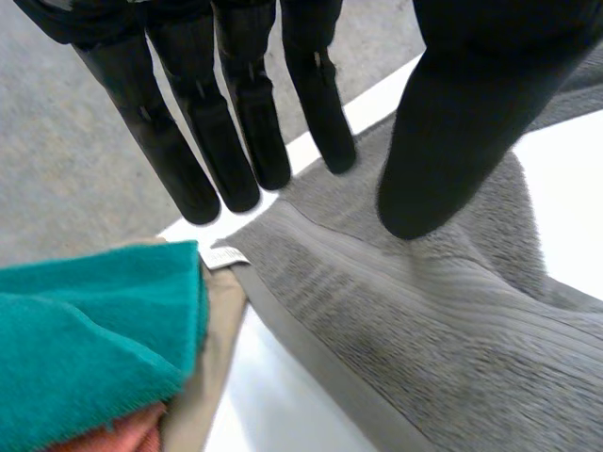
(1) Please report the distance between the lens and pixel <111, 178>. In metres, please. Number only.
Solution: 0.582
(2) Depth of the white label at pixel <227, 257> from the viewer in metres? Number only.
Solution: 0.356
(3) Depth check: is pixel <57, 88> in front of pixel <257, 365> from the camera's point of view? (Y/N)
Solution: N
(4) Give me the direct distance from pixel <262, 424> to pixel <215, 367>. In metres, please. Number only.
Solution: 0.062
(5) Report the depth value at pixel <215, 367>. In metres, please. Number only.
Solution: 0.263
(6) Which object has the greater depth, pixel <317, 330> or pixel <360, 53>?
Solution: pixel <360, 53>
